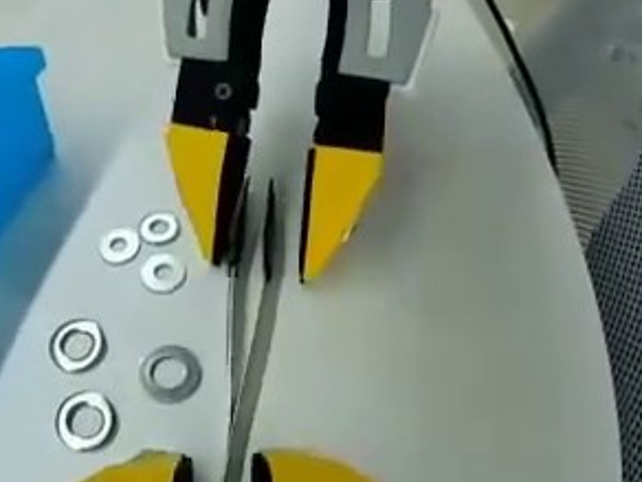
The depth of the spot at pixel (500, 192) is 21.1 cm.
The distance from the camera to the tweezers at (256, 351) comes out to 14.3 cm.
In this image, the depth of the spot at pixel (541, 406) is roughly 14.4 cm.
